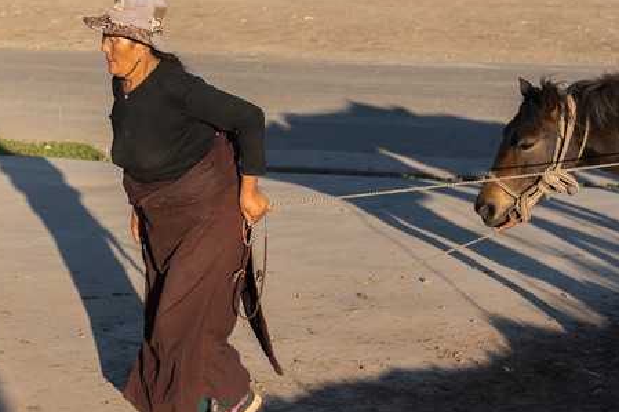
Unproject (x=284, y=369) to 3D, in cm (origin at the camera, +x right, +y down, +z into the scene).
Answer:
(-13, 84, 655)

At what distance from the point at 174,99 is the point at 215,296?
892mm

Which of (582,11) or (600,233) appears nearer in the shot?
(600,233)

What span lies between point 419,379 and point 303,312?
119cm

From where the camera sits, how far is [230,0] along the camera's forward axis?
79.2 ft

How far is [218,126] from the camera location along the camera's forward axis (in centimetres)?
536

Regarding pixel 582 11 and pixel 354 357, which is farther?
pixel 582 11

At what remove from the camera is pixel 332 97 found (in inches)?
600

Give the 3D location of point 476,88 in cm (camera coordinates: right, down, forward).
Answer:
(207, -146, 1578)

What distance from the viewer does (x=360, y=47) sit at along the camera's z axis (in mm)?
19544

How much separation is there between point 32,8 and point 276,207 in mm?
14000

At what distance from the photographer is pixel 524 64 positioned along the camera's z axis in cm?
1787

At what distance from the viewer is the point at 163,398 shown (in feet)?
18.1

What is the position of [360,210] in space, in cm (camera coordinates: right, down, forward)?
(40, 3, 1006)

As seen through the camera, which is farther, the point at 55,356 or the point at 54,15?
the point at 54,15

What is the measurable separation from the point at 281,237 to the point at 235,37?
11.6 meters

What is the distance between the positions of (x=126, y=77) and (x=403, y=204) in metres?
5.13

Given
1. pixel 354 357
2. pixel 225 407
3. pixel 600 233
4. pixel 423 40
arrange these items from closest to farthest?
pixel 225 407
pixel 354 357
pixel 600 233
pixel 423 40

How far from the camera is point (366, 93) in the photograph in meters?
15.5

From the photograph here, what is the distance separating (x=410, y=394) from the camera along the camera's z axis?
6294 millimetres

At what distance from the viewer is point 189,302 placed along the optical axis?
18.0ft

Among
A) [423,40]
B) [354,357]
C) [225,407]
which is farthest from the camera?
[423,40]

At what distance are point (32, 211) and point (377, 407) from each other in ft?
14.5
